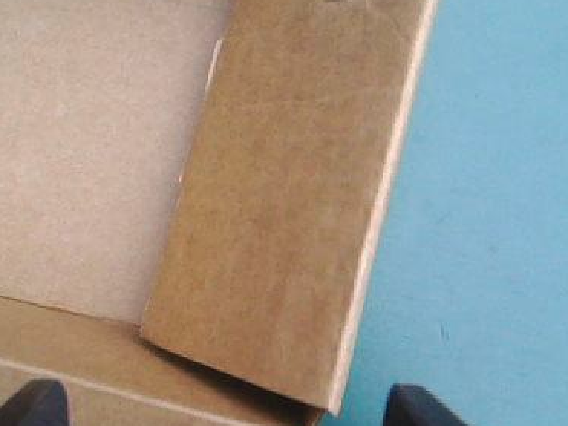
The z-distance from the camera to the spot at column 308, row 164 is 22.6 cm.
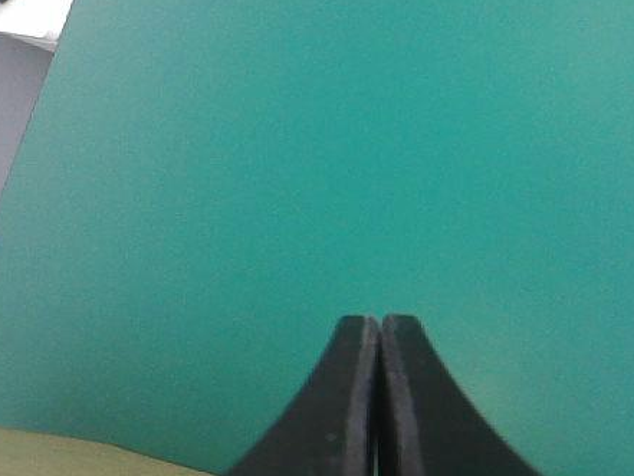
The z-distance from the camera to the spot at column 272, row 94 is 44.9 cm.
